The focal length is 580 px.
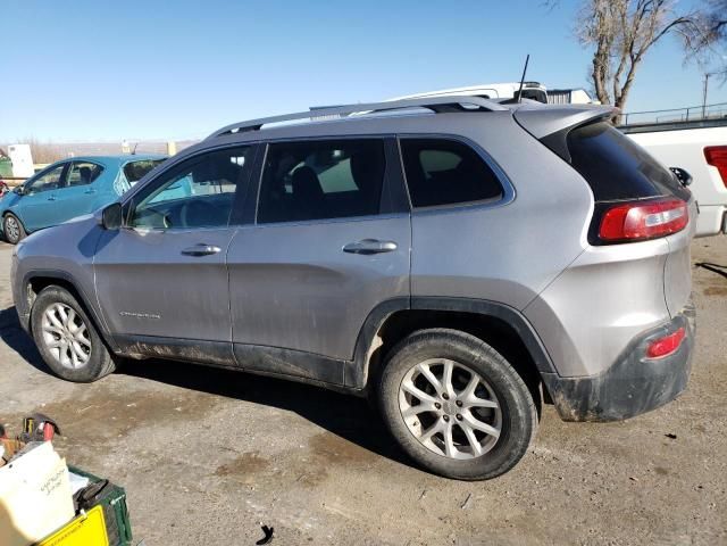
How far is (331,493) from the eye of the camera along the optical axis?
2.92 m

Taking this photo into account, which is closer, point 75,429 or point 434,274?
point 434,274

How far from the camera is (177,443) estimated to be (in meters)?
3.46

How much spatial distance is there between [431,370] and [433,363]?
7 centimetres

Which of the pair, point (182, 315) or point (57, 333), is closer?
point (182, 315)

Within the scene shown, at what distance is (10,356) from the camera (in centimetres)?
508

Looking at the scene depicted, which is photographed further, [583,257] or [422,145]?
[422,145]

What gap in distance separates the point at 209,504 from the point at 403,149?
79.0 inches

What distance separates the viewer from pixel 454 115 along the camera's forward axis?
2.87m

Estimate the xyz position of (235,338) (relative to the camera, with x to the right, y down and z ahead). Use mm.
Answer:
(-756, 386, 3451)

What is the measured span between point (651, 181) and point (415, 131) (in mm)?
1139

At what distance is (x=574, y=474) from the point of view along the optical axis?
2.98 metres

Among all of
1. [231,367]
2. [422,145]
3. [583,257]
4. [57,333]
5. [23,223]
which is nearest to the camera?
[583,257]

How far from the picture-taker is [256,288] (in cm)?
328

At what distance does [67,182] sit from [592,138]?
10.2 m

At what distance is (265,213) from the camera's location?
332 cm

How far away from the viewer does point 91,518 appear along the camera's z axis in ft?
7.04

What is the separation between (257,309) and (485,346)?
132 cm

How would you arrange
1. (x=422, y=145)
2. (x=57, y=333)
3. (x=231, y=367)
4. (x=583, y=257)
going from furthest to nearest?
(x=57, y=333)
(x=231, y=367)
(x=422, y=145)
(x=583, y=257)

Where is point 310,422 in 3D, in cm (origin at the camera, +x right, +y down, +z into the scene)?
(-33, 94, 366)

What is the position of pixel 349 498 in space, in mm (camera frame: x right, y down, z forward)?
(-70, 1109, 2871)

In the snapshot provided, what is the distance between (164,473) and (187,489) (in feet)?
0.76

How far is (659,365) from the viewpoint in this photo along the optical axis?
102 inches
